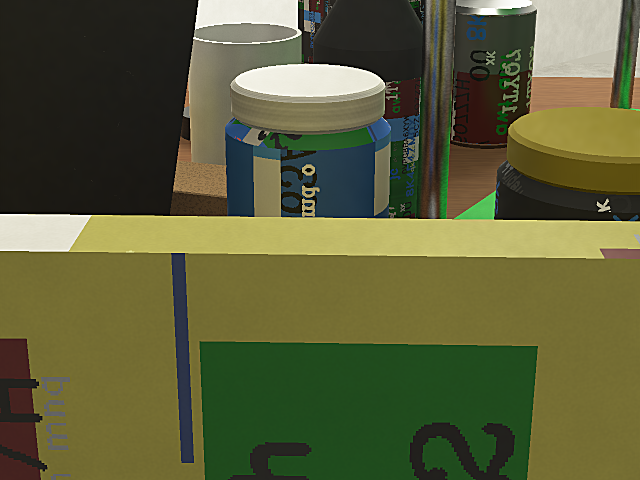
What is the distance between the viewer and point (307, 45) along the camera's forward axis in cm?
87.8

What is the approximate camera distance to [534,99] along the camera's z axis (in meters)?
1.036

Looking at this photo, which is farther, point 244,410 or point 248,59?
point 248,59

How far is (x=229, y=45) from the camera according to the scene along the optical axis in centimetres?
73.9

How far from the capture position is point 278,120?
0.432m

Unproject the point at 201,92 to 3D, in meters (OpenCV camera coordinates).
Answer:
(-0.081, -0.101, 0.762)

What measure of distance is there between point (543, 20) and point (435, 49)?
4.620 metres

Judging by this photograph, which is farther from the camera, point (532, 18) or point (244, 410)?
point (532, 18)

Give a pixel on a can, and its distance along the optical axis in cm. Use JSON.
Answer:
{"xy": [491, 70], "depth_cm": 85.7}

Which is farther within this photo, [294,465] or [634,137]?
[634,137]

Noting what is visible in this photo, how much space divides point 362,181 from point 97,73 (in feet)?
0.514

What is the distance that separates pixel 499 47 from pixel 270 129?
1.496 feet

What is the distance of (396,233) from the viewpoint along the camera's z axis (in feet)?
0.703

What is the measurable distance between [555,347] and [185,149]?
694mm

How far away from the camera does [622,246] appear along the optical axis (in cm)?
20.8

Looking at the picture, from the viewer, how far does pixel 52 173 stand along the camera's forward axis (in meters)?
0.543

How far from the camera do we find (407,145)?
2.137 feet

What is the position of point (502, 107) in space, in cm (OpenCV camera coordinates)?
(14.2, -10.3, 86.9)
